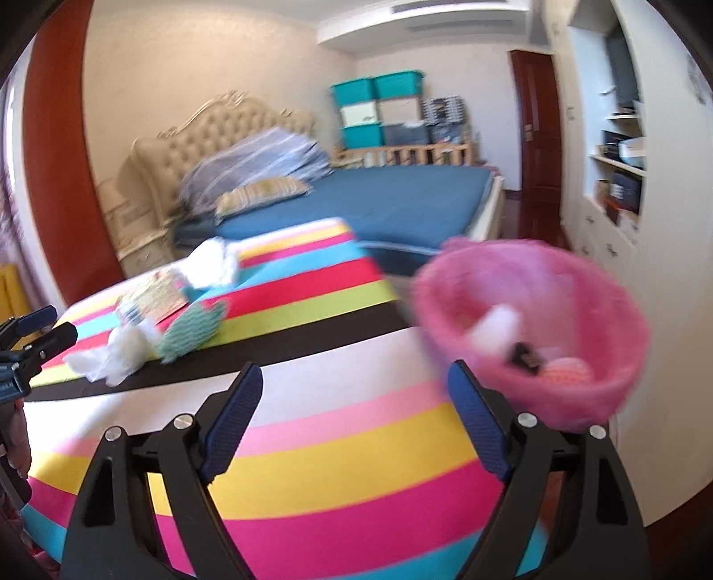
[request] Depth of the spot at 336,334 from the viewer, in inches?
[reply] ~9.5 in
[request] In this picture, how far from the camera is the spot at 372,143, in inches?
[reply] ~120.4 in
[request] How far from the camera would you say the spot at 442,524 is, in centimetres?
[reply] ~10.0 cm
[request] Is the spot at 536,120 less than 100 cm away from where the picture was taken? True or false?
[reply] false
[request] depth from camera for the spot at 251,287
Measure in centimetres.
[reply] ~33.9 cm
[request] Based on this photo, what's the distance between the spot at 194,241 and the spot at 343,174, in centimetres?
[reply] ~121.6 cm
